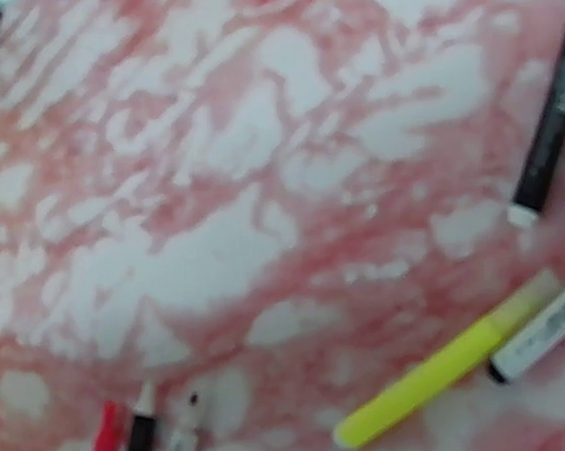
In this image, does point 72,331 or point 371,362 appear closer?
point 371,362

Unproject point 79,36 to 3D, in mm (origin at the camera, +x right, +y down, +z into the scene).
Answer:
(-201, -187, 640)

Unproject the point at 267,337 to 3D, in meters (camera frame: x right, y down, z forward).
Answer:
(-0.008, 0.064, 0.389)

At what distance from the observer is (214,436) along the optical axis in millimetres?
395

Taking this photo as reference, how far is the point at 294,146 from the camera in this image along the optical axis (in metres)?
0.414

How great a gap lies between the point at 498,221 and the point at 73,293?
0.346m

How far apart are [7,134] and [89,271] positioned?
0.259m

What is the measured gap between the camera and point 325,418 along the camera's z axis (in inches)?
13.71

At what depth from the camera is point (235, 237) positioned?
0.427m

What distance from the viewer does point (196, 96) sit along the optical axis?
48.8 cm

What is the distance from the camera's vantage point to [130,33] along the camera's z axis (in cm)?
57.8

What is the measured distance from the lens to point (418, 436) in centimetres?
31.2

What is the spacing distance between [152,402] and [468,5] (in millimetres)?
311

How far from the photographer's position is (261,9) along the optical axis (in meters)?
0.468

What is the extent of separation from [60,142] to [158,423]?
0.299 m

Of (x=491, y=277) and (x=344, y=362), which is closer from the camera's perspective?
(x=491, y=277)

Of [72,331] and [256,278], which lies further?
[72,331]
